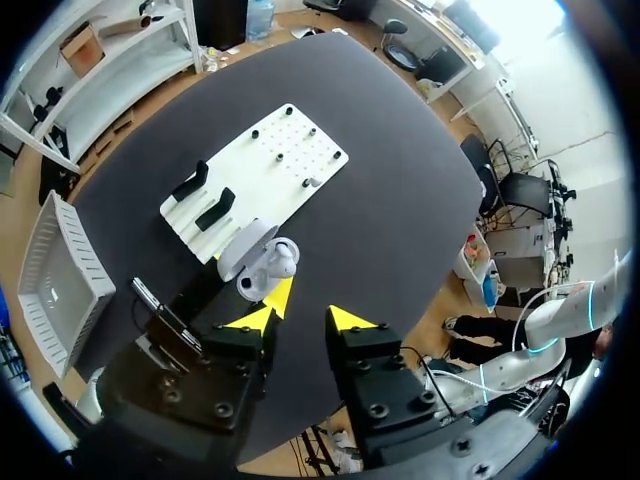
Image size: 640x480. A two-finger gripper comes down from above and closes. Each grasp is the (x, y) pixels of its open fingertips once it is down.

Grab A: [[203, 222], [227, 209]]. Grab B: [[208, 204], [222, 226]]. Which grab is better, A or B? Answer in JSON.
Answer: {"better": "B", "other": "too_narrow"}

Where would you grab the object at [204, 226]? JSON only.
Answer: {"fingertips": [[208, 203], [227, 222]]}

